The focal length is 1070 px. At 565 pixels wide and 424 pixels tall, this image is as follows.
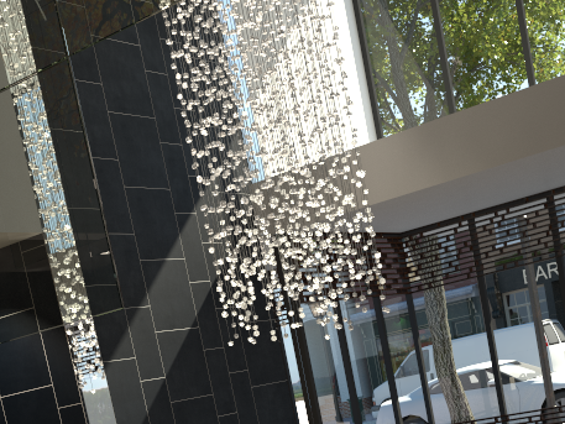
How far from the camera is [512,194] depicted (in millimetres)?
10944

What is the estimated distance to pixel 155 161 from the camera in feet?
29.8

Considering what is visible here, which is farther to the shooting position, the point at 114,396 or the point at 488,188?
the point at 488,188

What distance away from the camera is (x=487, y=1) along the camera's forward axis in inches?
461

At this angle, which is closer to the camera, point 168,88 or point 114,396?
point 114,396

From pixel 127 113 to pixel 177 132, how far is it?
58 cm

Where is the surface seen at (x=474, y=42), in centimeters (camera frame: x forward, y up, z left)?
(1177, 161, -193)

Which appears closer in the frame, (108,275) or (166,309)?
(108,275)

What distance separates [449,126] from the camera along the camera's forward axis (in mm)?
9340

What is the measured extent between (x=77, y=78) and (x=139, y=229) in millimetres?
1141

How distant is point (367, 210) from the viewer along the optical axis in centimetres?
848

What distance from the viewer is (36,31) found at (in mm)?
2697

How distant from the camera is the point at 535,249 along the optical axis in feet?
37.0

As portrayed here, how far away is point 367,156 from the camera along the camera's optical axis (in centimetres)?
975

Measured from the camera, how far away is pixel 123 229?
8.52 metres

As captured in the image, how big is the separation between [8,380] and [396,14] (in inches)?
244

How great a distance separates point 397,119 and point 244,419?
4369 millimetres

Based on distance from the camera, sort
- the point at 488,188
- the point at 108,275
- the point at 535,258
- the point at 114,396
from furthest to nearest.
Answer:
the point at 535,258 → the point at 488,188 → the point at 114,396 → the point at 108,275

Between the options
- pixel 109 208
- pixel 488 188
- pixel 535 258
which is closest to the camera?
pixel 109 208

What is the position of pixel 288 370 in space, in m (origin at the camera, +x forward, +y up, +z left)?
(9.86, -1.40, -0.06)

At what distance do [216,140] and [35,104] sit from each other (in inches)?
248

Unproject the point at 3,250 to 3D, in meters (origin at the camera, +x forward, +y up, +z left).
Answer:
(2.77, -0.10, 0.70)

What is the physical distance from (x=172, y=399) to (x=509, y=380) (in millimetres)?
4421
